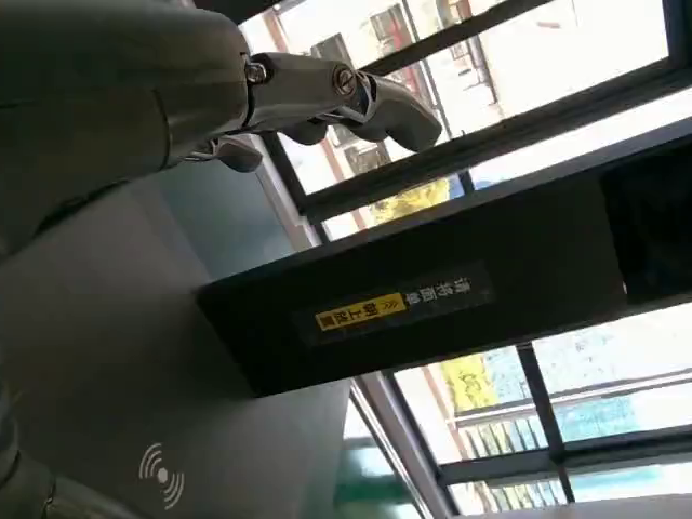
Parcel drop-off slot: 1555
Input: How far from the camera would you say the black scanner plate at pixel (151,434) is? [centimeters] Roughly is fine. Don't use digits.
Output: thirty-four centimetres
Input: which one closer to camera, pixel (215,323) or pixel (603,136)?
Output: pixel (215,323)
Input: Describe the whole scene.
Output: A grey robotic hand reaches in from the upper left, near a long black panel with a label in Chinese characters. Below the hand is a plain grey surface with a white symbol of a dot and curved lines. Behind the panel, dark-framed windows look out on a bright outdoor area with buildings and yellow foliage.
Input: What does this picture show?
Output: It shows a grey robotic hand beside a black panel with Chinese writing, in front of large windows.
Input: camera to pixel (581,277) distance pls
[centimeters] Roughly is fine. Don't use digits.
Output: thirty-seven centimetres
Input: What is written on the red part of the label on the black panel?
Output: That part is yellow, with Chinese characters.
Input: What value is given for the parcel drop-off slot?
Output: 1555
